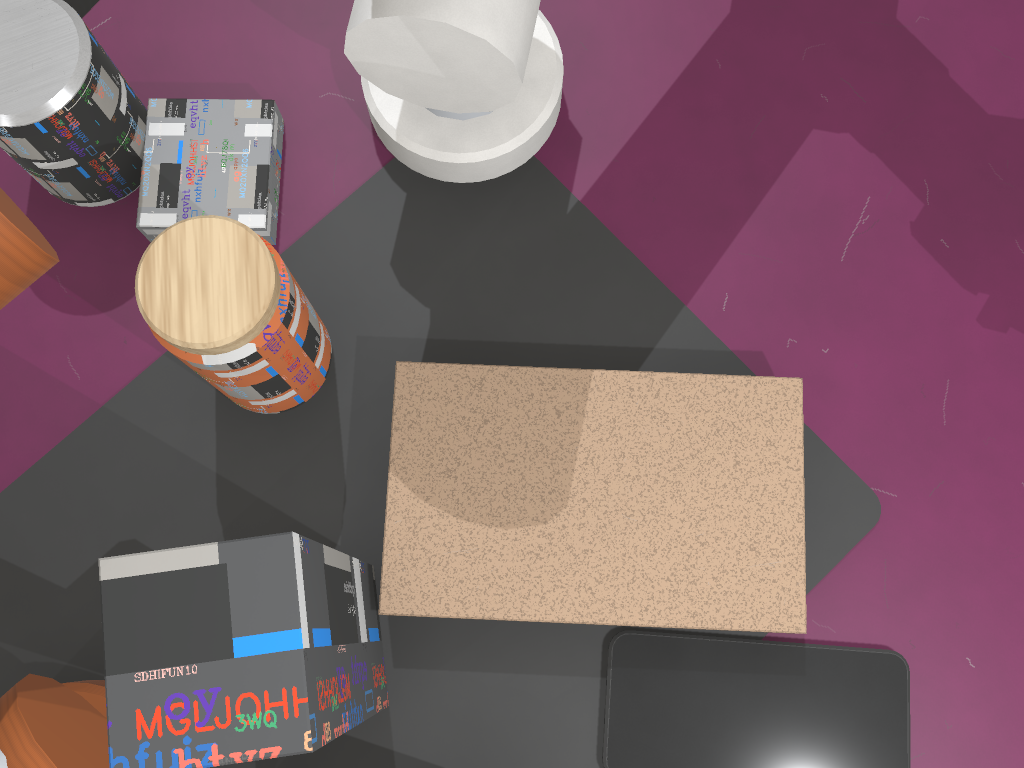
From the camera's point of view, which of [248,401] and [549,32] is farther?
[549,32]

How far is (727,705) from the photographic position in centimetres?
55.0

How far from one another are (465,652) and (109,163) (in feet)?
1.065

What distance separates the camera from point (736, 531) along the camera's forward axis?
53.8 centimetres

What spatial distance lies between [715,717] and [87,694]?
12.32 inches

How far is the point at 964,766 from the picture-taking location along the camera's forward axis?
552mm

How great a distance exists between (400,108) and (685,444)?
24.1cm

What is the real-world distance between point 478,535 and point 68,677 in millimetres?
230

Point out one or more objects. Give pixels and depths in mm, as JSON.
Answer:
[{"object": "jar", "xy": [233, 313], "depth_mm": 462}]

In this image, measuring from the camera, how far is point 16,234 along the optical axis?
1.181ft

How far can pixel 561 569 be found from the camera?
0.535m

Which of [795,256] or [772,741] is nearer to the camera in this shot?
[772,741]

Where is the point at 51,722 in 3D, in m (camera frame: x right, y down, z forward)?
(-0.194, 0.143, 0.454)

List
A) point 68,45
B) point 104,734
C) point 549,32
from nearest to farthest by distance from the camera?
point 104,734 < point 68,45 < point 549,32

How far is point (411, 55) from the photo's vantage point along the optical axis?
50.5 cm

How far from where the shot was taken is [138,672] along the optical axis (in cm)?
35.7

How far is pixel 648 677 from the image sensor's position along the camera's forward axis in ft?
1.815

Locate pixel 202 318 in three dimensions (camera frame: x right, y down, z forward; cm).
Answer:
(-13.3, -2.8, 46.2)
